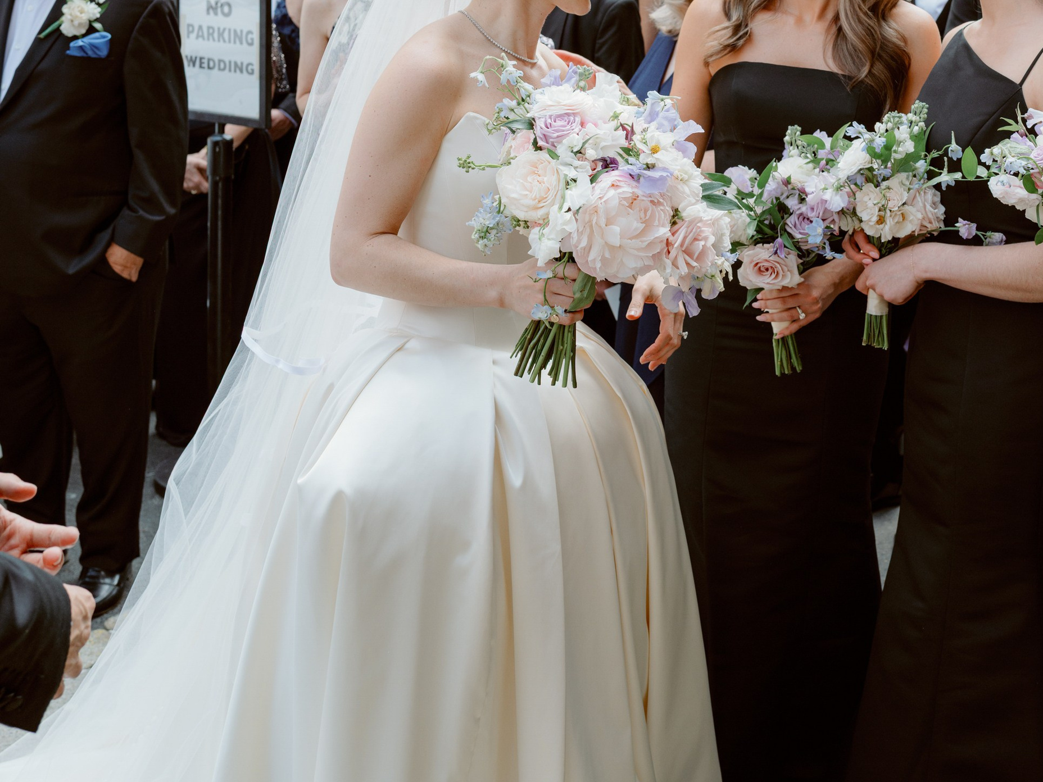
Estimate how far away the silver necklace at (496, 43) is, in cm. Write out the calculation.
Edge pixels: (462, 13), (534, 66)
True span ≈ 11.2 cm
Span in pixels = √((534 - 462)² + (66 - 13)²) = 89 px
Focal length ≈ 1680 px
Depth = focal length · true span / span in pixels = 1680 · 11.2 / 89 = 211.4 cm
